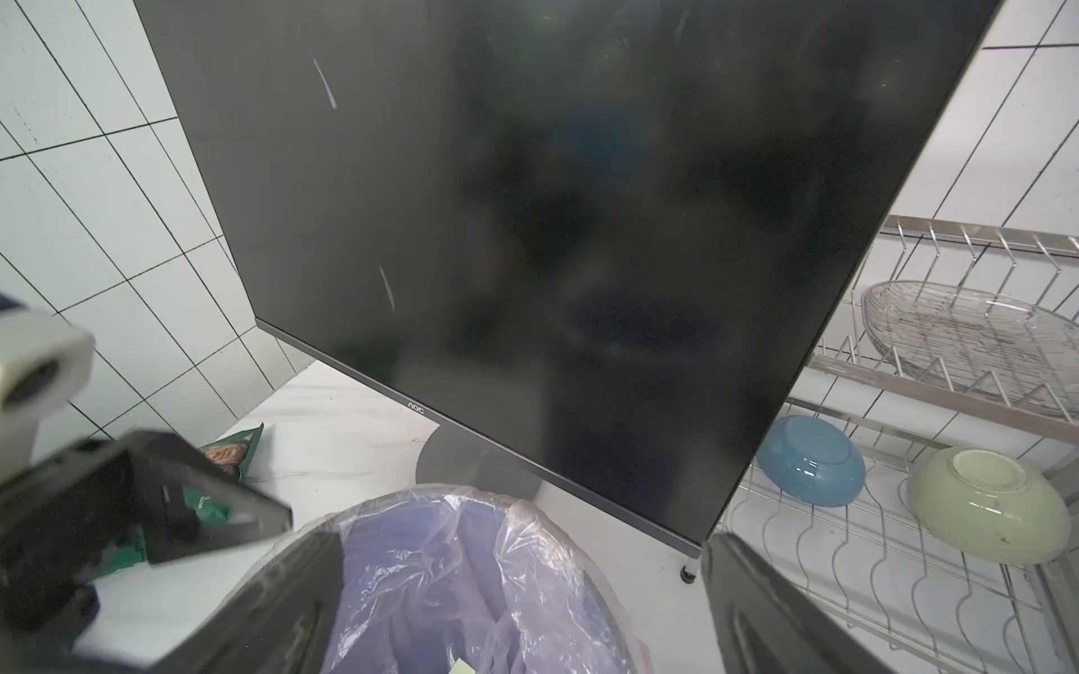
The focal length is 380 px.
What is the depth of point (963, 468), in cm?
40.2
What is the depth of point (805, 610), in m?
0.07
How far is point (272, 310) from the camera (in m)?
0.48
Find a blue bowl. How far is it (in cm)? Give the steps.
Pixel: (808, 460)
Edge pixels: (795, 498), (834, 425)
Apparent span = √((834 − 795)² + (498 − 425)²) = 83 px
Actual span ≈ 10.2 cm
Distance = focal length × actual span / apparent span = 380 × 10.2 / 83 = 46.7 cm
